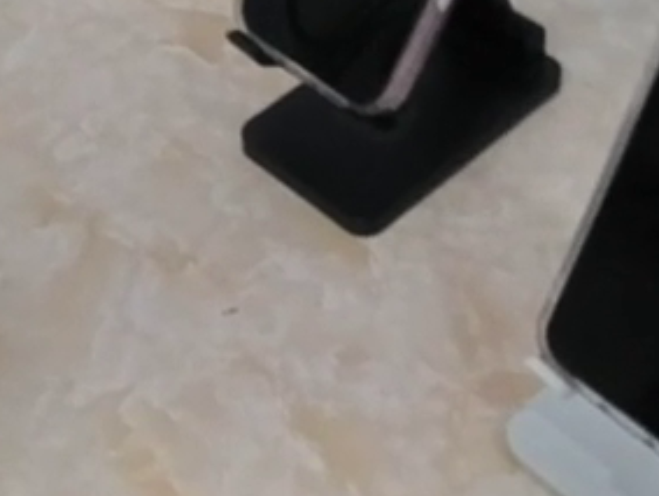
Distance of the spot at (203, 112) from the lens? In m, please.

0.465 m

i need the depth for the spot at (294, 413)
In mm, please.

377 mm

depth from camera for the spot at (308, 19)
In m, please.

0.396 m

